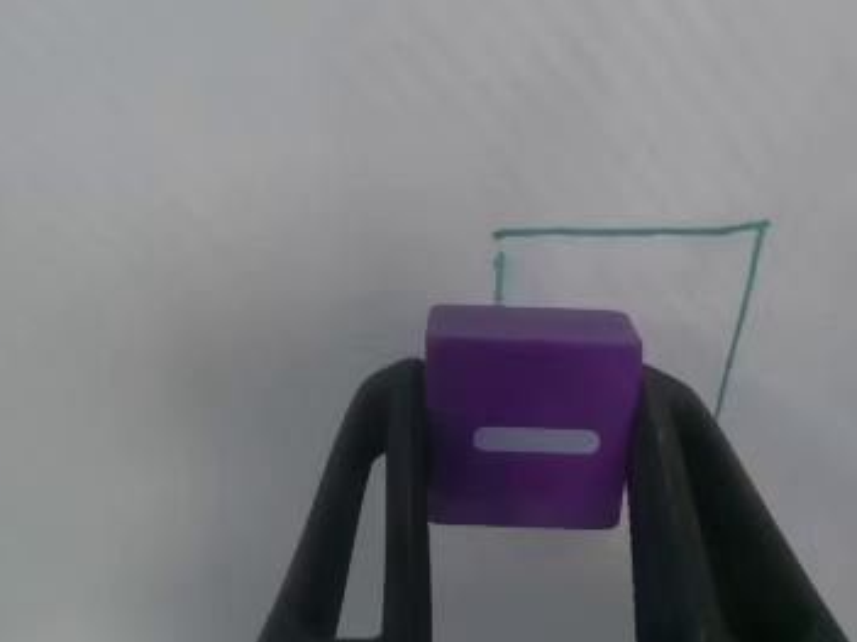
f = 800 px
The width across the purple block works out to 1 inch.
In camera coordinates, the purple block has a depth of 4 inches.
